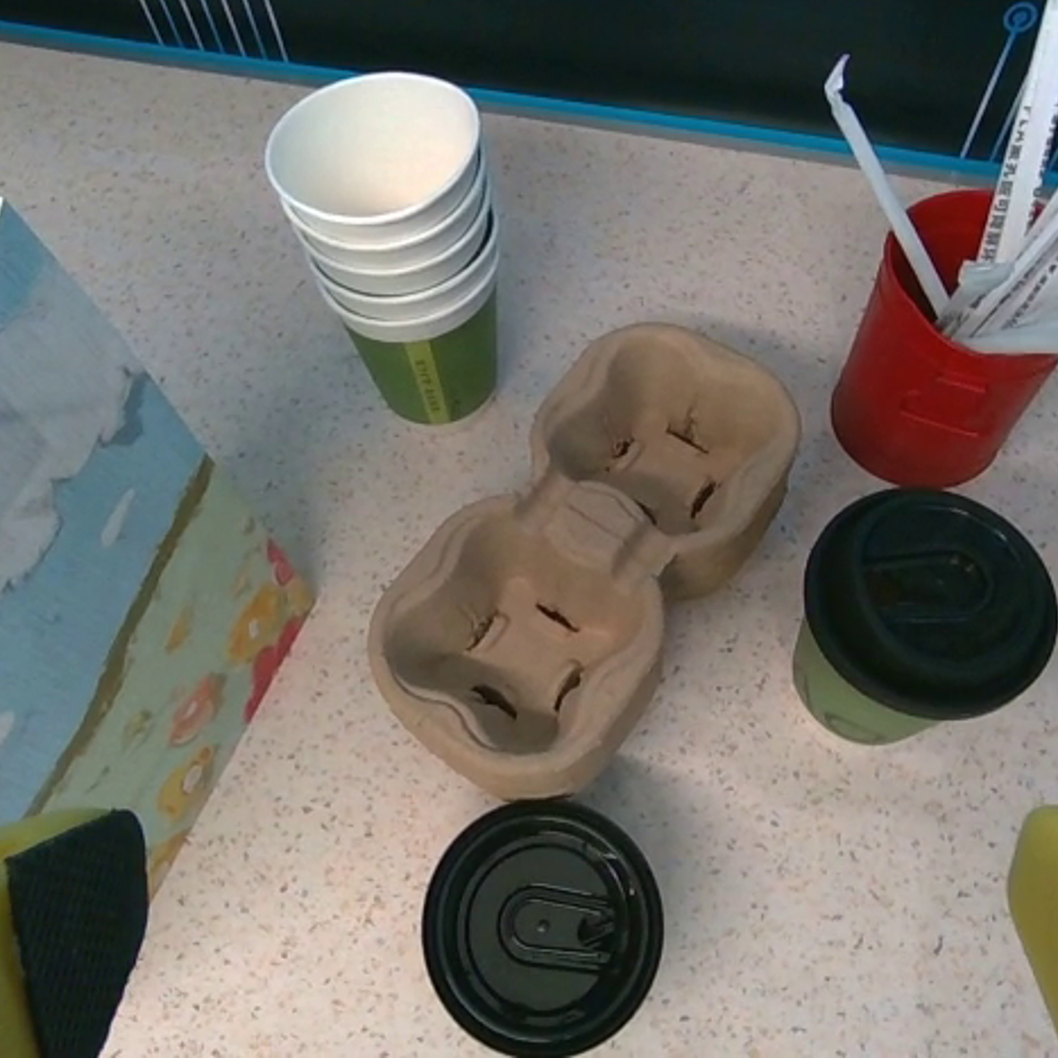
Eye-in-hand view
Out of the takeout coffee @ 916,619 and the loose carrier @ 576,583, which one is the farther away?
The loose carrier
